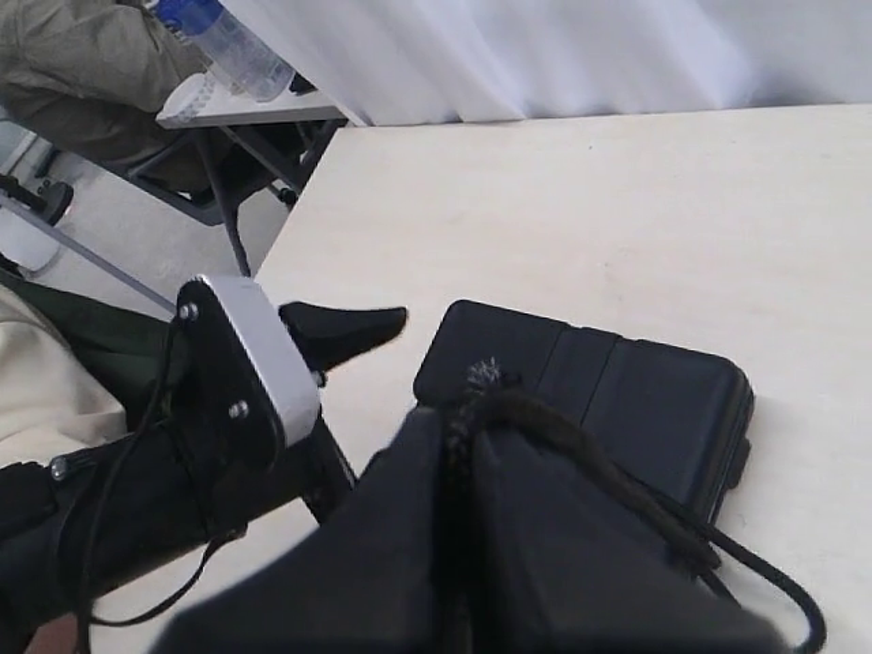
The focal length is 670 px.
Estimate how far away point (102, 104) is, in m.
1.314
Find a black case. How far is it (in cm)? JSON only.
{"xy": [668, 409], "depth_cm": 38.6}
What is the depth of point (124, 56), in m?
1.158
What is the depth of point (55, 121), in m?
1.306
